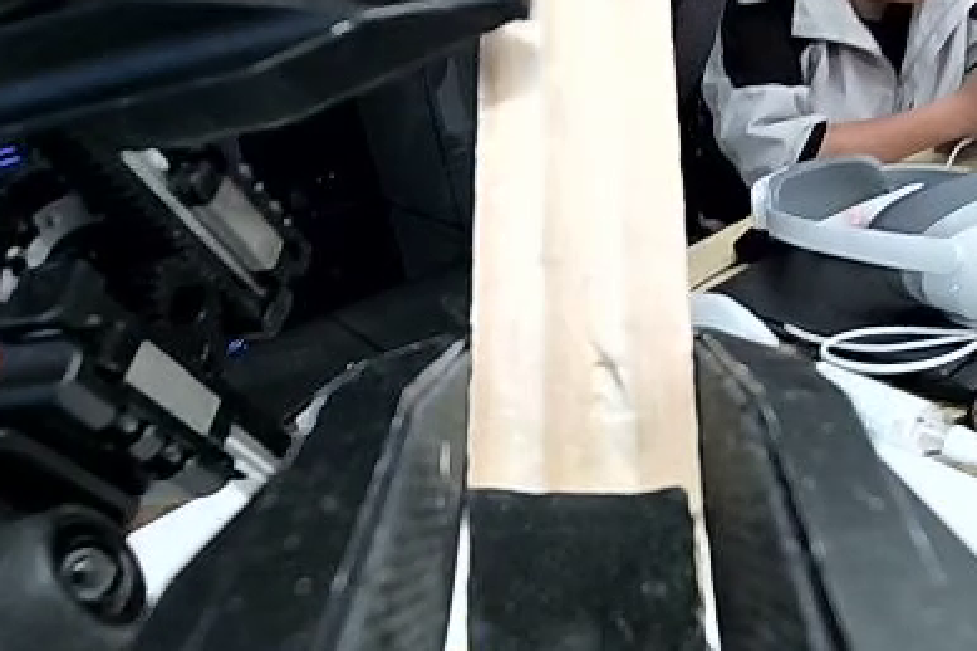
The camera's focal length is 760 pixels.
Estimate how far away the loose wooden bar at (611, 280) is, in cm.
10.3
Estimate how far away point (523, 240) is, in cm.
10.5
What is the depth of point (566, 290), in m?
0.101
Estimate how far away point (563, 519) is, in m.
0.089
